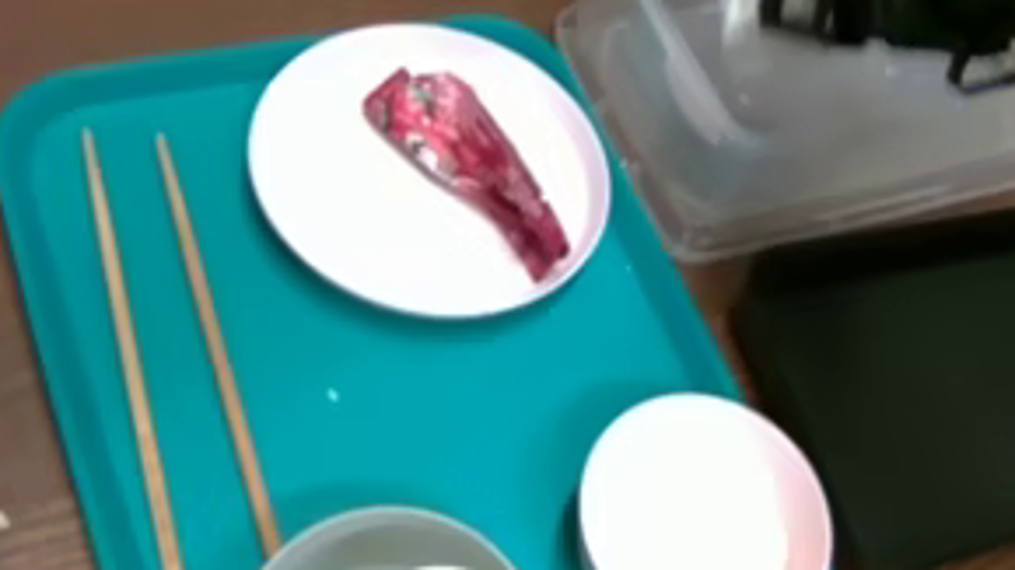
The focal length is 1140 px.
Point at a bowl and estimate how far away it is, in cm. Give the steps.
Location: (705, 515)
Edge pixels: (579, 522), (831, 522)
Size in the image = 831 − 579 = 252 px
Actual size ≈ 11.7 cm
Distance from the camera = focal length × actual size / size in the image = 1140 × 11.7 / 252 = 52.9 cm
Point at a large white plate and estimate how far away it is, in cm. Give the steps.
Location: (376, 229)
Edge pixels: (250, 171), (607, 171)
Size in the image = 607 − 250 = 357 px
Actual size ≈ 18.5 cm
Distance from the camera = focal length × actual size / size in the image = 1140 × 18.5 / 357 = 59.1 cm
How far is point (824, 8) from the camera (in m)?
0.479
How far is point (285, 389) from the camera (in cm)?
52.7
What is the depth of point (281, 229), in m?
0.544
